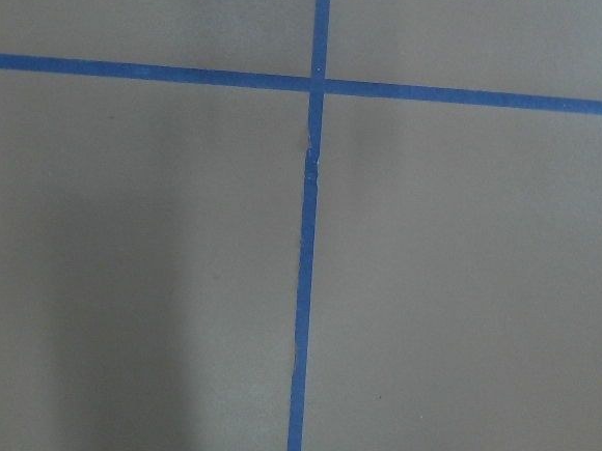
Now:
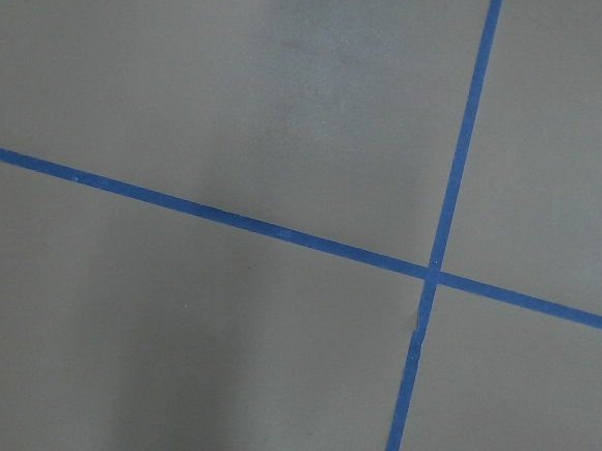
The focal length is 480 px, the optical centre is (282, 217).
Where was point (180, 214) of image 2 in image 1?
[18, 72]
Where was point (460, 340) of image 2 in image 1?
[358, 149]
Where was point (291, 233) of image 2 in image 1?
[151, 69]
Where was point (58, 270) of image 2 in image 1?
out of view
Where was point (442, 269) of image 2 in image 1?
[326, 76]
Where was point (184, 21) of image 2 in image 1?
out of view
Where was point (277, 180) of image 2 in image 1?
[122, 11]
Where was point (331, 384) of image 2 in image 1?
[229, 222]
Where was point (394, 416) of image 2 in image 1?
[302, 240]
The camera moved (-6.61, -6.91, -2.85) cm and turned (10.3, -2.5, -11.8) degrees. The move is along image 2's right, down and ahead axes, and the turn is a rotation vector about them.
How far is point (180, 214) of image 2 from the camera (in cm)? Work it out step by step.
In image 1: (18, 72)
Lens distortion: small
Corrected for the turn = (18, 72) rotated by (-10.3, 2.5, 11.8) degrees = (80, 119)
Parallax in x = 80 - 180 = -100 px
Pixels from centre = 80 - 282 = -202 px
Depth = (focal length * move right - pixels from centre * move ahead) / parallax = (480 * (-6.61) - (-202) * (-2.85)) / (-100) = (-3172.8 - 575.7) / (-100) = -3748.5 / (-100) = 37.5 cm
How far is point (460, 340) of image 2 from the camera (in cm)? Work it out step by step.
In image 1: (358, 149)
Lens distortion: small
Corrected for the turn = (358, 149) rotated by (-10.3, 2.5, 11.8) degrees = (382, 254)
Parallax in y = 254 - 340 = -86 px
Pixels from centre = 254 - 217 = 37 px
Depth = (focal length * move down - pixels from centre * move ahead) / parallax = (480 * (-6.91) - 37 * (-2.85)) / (-86) = (-3316.8 - (-105.45)) / (-86) = -3211.35 / (-86) = 37.3 cm
